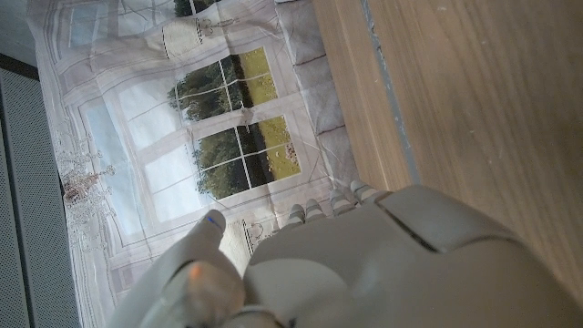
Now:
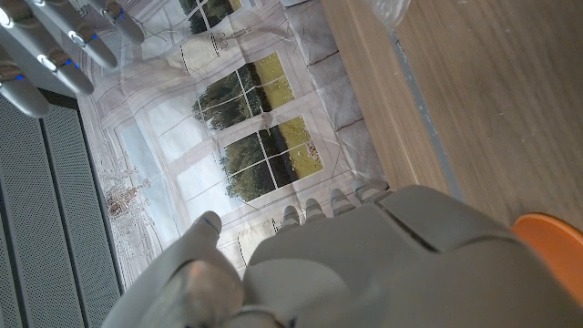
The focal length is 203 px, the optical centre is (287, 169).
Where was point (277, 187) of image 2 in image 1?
[251, 187]
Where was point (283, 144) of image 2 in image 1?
[262, 143]
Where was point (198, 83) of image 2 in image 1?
[177, 69]
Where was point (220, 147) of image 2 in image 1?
[195, 139]
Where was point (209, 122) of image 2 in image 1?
[185, 111]
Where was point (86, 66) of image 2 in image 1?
[52, 34]
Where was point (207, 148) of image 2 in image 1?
[180, 139]
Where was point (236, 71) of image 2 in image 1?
[219, 61]
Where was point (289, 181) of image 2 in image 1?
[264, 182]
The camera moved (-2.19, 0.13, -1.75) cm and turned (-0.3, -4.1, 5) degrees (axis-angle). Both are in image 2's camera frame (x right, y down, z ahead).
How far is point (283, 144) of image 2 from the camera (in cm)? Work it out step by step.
Same point in image 1: (262, 143)
Lens distortion: small
Corrected for the turn = (262, 143) rotated by (0.3, 4.1, -5) degrees = (274, 144)
Disparity in x = 274 - 283 = -9 px, too small to triangulate
Depth ≈ 51.6 cm
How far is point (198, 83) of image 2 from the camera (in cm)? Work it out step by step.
Same point in image 1: (177, 69)
Lens distortion: small, but non-square pixels can throw off triangulation
Depth ≈ 59.3 cm
